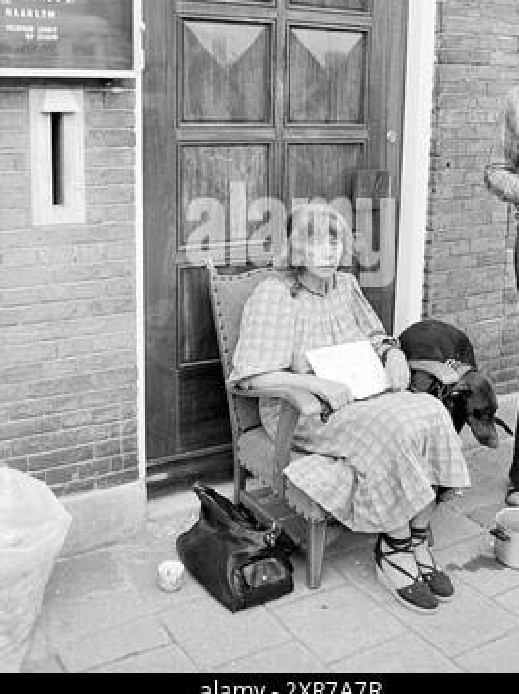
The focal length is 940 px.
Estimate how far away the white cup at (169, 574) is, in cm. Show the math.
Endpoints: (170, 559), (170, 593)
True size ≈ 11.4 cm
Size in the image = 593 - 559 = 34 px
Distance from the camera = focal length × true size / size in the image = 940 × 11.4 / 34 = 315.2 cm
